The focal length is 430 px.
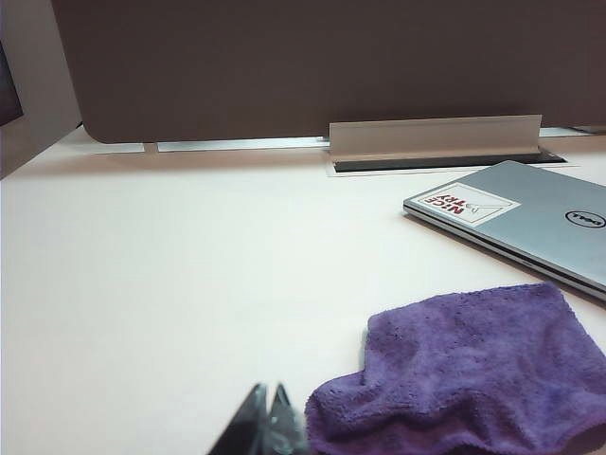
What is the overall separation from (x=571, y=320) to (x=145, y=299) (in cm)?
35.0

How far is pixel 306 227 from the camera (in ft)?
1.674

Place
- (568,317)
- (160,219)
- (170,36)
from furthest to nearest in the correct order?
(170,36) > (160,219) > (568,317)

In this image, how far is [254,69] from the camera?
70.9 cm

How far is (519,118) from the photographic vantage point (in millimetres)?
748

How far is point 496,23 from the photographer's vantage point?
2.265ft

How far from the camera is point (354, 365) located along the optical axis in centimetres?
31.5

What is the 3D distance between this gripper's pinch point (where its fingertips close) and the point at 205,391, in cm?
22.4

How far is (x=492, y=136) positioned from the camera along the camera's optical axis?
75.7cm

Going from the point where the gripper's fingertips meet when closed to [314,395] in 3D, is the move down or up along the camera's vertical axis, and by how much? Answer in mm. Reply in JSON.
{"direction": "down", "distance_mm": 66}

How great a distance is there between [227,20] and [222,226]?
35.3cm

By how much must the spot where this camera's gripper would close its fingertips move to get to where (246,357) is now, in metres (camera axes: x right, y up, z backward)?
(-0.039, -0.060, -0.230)

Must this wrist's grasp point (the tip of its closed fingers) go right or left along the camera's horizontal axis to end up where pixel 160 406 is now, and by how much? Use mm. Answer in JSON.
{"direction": "left", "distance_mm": 91}

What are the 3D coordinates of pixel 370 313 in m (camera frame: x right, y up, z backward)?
(0.051, -0.073, -0.368)

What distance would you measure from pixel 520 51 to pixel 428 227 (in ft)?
1.356

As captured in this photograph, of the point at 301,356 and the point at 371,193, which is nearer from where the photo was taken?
the point at 301,356

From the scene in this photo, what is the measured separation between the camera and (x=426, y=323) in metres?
0.301

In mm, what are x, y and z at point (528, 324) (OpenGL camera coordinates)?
(146, -64, -290)

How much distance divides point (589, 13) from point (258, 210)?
0.622m

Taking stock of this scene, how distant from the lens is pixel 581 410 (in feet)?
0.799

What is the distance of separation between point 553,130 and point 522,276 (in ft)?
1.877

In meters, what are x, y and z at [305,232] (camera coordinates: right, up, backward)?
(-0.007, -0.005, -0.500)

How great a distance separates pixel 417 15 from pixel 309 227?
41.0 centimetres

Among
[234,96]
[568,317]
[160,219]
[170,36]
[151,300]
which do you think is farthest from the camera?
[234,96]

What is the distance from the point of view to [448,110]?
76.2cm

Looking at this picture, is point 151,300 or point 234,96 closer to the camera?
point 151,300

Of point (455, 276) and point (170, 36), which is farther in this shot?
point (170, 36)
